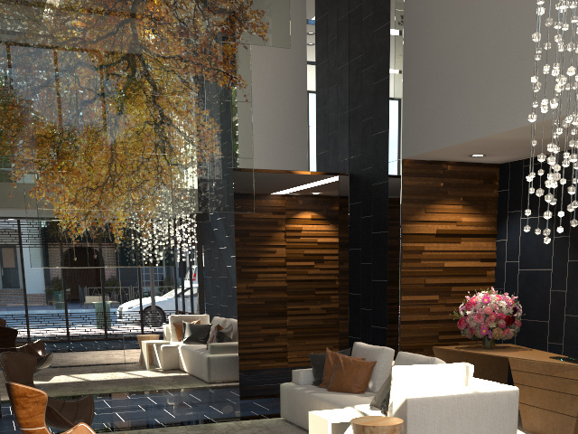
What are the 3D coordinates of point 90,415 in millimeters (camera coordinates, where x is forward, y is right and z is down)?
(6831, -1782, 1721)

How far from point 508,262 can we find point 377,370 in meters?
2.64

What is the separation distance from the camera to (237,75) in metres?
8.98

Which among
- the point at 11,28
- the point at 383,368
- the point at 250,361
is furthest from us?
the point at 250,361

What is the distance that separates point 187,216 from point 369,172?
7.36 feet

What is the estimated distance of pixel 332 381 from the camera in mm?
7620

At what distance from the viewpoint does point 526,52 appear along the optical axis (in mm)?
7180

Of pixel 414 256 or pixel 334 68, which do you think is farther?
pixel 334 68

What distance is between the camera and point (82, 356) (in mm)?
9039

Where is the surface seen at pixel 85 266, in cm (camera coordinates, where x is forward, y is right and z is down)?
(824, -209, 50)

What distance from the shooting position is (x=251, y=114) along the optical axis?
9.00m

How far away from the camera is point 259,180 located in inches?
440

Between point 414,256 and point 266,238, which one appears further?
point 266,238

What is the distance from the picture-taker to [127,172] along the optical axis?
8.48m

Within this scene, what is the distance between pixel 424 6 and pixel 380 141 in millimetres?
1485

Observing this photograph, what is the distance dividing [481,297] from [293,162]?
119 inches

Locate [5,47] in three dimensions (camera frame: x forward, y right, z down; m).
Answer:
(8.16, -2.65, -1.50)

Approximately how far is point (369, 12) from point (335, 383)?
4.58 meters

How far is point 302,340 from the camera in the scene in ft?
43.2

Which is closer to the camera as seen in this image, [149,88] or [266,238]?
[149,88]

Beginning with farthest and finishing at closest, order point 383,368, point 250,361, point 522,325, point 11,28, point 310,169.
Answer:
1. point 250,361
2. point 310,169
3. point 522,325
4. point 11,28
5. point 383,368

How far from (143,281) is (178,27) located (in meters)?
2.70

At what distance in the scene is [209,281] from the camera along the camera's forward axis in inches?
380
